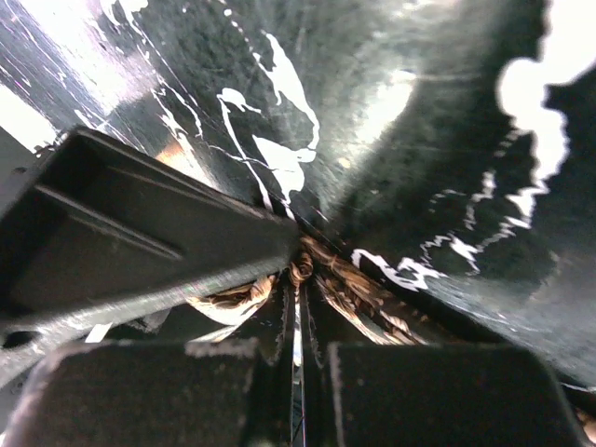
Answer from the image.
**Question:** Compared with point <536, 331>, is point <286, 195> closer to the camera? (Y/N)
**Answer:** N

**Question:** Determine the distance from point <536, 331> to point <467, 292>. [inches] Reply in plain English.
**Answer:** Estimated: 0.6 in.

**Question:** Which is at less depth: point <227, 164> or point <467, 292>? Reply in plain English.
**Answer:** Point <467, 292>, it seems.

